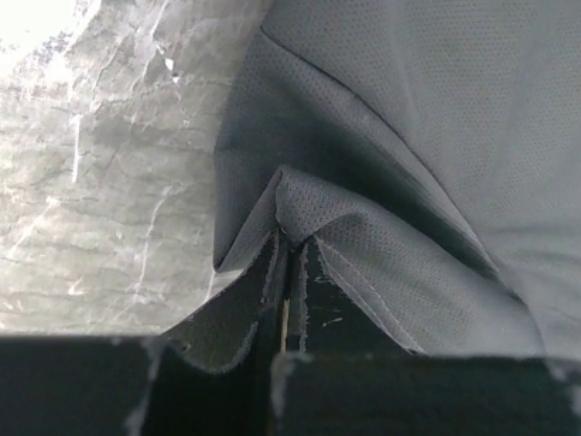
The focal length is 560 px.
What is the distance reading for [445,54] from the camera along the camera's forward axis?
158mm

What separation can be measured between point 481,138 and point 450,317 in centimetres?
6.6

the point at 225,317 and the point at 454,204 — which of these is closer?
the point at 225,317

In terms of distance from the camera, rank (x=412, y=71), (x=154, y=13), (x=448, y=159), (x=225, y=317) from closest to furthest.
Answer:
(x=225, y=317)
(x=154, y=13)
(x=412, y=71)
(x=448, y=159)

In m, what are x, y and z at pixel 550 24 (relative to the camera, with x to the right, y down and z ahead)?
(0.079, -0.058, 0.159)

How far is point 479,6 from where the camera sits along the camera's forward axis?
0.495 feet

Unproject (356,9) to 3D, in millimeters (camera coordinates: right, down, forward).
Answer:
(18, -55, 142)

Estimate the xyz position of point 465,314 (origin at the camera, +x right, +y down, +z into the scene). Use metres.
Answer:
(0.064, 0.035, 0.201)

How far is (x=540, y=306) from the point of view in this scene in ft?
0.75

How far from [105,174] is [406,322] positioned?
112 mm

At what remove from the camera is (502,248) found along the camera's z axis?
0.20m

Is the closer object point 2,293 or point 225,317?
point 225,317

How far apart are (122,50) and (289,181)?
55mm

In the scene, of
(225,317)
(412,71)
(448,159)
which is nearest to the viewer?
(225,317)

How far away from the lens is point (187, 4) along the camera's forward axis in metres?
0.14

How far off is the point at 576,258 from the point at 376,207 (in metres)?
0.10

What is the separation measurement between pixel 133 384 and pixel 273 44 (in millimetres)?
123

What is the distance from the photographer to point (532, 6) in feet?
0.51

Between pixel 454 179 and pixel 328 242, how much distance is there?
0.169 ft

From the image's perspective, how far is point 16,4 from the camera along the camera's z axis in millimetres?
127

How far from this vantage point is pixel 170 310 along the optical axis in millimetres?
191

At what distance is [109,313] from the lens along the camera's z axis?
0.611 ft

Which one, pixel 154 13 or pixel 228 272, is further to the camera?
pixel 228 272
